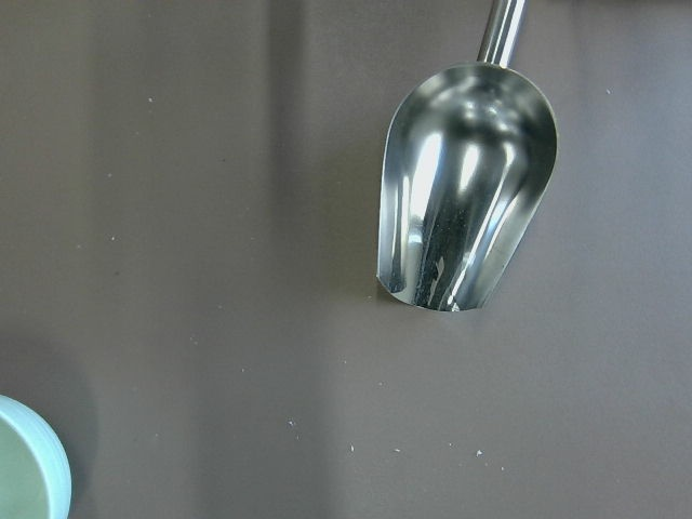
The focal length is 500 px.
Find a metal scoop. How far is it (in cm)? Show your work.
Location: (465, 205)
Edge pixels: (386, 143), (554, 164)
Apparent size = sqrt((554 - 386)^2 + (164 - 143)^2) = 169 px
Real size: about 9.8 cm
Distance = focal length * real size / apparent size = 500 * 9.8 / 169 = 29.0 cm
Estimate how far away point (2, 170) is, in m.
0.34
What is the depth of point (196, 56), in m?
0.33
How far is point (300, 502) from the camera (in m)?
0.32
